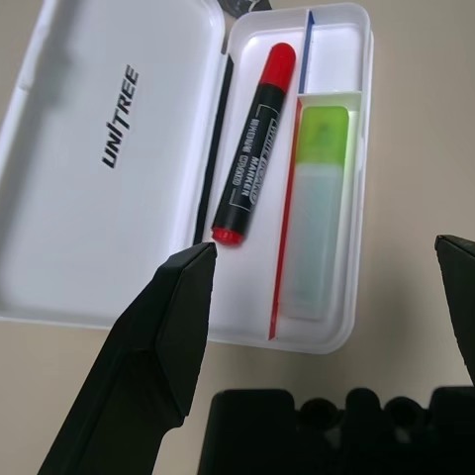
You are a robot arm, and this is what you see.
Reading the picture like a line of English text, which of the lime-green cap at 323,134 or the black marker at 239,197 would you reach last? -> the lime-green cap
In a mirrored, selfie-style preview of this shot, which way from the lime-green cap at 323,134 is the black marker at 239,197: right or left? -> right
